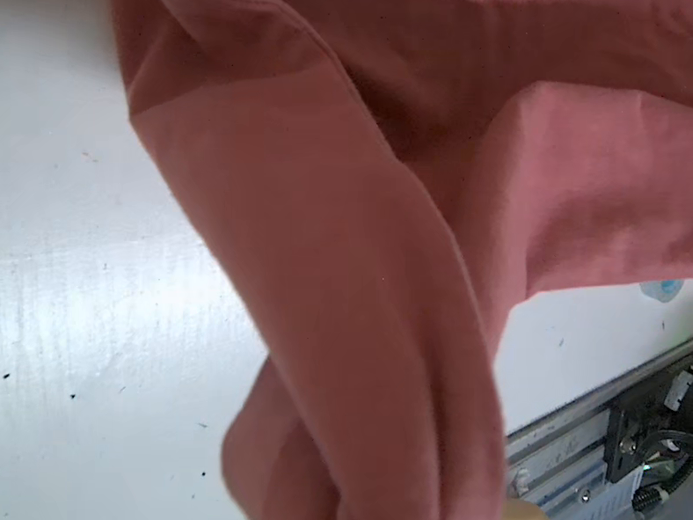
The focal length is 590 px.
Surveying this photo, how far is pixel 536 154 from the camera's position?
24.5 centimetres

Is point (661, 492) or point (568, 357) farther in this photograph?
point (661, 492)

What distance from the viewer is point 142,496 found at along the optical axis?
0.26m

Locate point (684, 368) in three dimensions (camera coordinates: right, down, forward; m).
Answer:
(0.295, 0.087, 0.500)

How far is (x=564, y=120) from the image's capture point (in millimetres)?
247

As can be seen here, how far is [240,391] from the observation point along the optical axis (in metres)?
0.27

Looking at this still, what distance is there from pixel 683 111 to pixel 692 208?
44 millimetres

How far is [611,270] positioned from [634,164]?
0.161 feet

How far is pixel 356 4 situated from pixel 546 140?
98 mm

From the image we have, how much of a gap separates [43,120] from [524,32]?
21.3cm

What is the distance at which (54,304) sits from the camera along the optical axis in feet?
0.70

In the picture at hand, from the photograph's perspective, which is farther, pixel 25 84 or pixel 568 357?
pixel 568 357

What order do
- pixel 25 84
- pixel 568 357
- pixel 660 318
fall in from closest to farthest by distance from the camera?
pixel 25 84, pixel 568 357, pixel 660 318

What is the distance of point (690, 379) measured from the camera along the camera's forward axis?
0.49 meters

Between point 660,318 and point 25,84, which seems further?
point 660,318

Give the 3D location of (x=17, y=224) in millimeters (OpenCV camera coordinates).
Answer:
(-104, -12, 200)

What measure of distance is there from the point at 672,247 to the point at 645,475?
1.073 ft

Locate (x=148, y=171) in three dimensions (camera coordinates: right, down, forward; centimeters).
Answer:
(-6.9, -3.1, 21.5)

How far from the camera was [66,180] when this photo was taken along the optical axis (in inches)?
7.96

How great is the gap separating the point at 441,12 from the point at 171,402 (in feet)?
0.62

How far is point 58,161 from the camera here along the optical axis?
7.84 inches

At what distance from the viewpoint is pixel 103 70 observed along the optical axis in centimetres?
19.6

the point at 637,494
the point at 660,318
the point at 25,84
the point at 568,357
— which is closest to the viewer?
the point at 25,84
